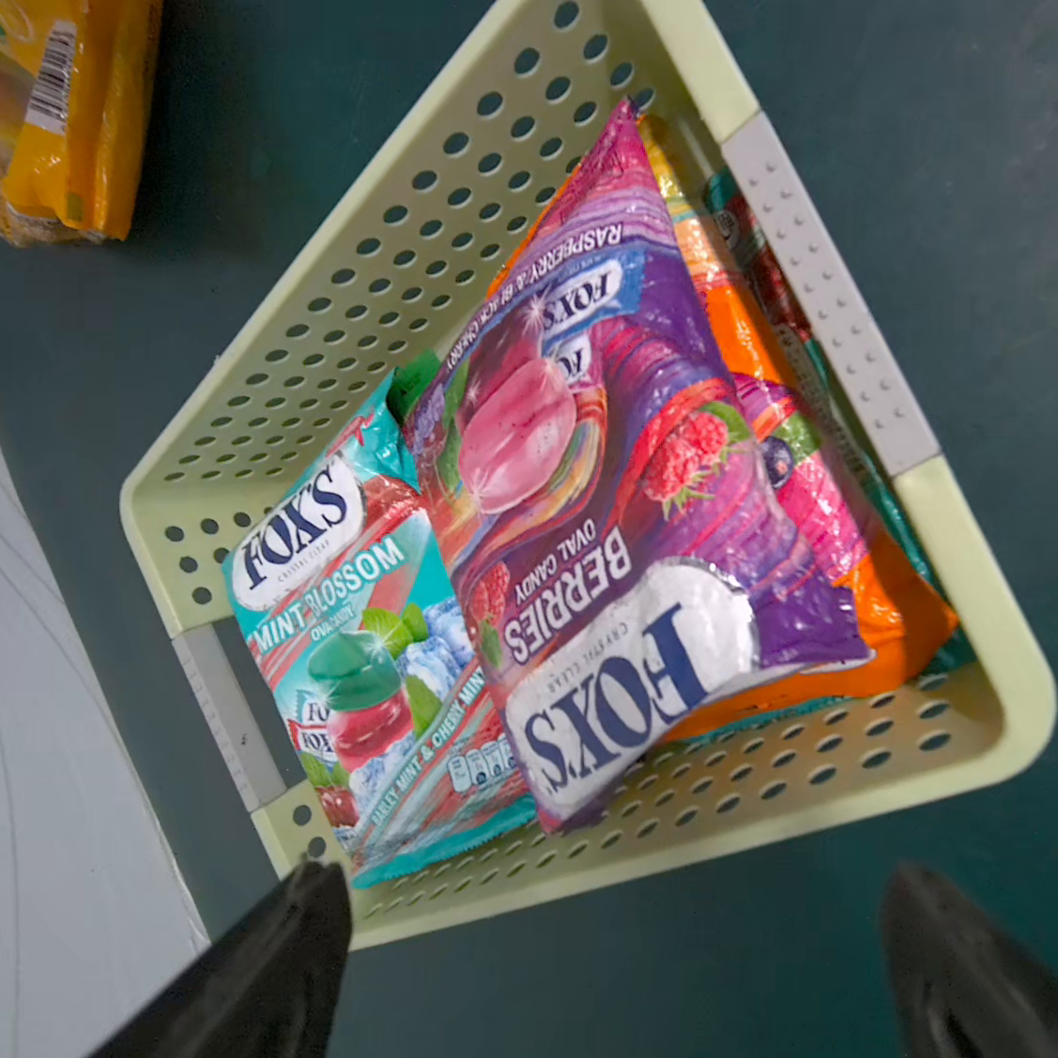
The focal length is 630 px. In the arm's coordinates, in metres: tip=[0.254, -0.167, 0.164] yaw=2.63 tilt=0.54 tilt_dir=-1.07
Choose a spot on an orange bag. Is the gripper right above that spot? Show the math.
Orange bag: at (886, 605)
Where the gripper would land: (808, 614)
Error right in the image ≈ 0.029 m
Error up in the image ≈ 0.020 m
Image right, in the arm's axes = (cos(yaw), sin(yaw)) = (cos(2.63), sin(2.63)) = (-0.872, 0.490)
Image up, in the arm's axes = (-sin(yaw), cos(yaw)) = (-0.490, -0.872)
Move = error right * image right + error up * image up = 0.029 * (-0.872, 0.490) + 0.020 * (-0.490, -0.872) = (-0.035, -0.003) m
New position = tip + move = (0.254, -0.167) + (-0.035, -0.003) = (0.219, -0.170) m
Distance to move = sqrt((-0.035)^2 + (-0.003)^2) = 0.035 m
Lined up (within 0.02 m)? 0.035 >= 0.02, so no
